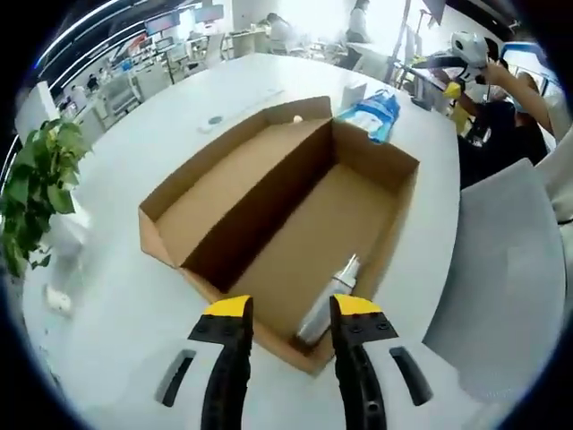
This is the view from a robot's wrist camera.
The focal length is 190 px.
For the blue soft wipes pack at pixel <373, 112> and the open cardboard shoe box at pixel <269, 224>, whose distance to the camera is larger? blue soft wipes pack
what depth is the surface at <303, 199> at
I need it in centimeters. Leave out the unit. 29.1
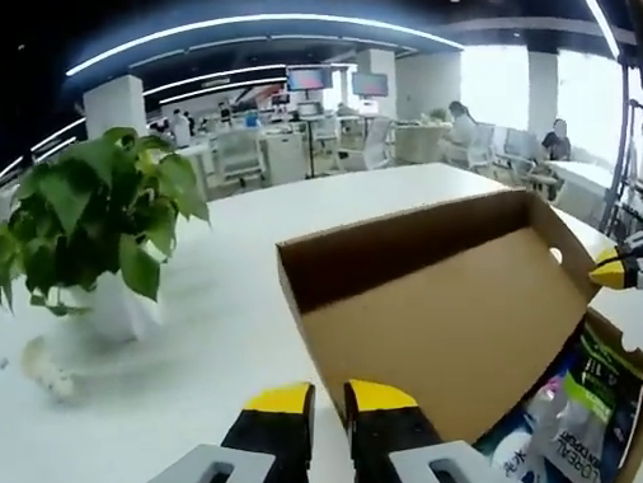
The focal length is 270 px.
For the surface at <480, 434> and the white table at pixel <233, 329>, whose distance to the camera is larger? white table at pixel <233, 329>
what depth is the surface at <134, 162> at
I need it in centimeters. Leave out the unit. 26.7
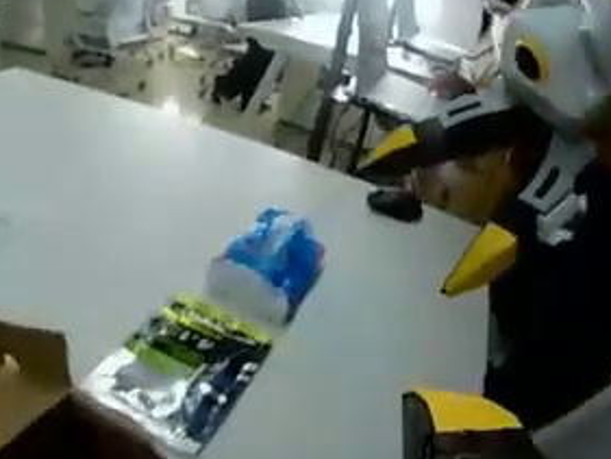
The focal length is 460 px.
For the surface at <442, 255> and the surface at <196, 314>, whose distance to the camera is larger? surface at <442, 255>
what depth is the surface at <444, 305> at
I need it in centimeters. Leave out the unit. 58.3
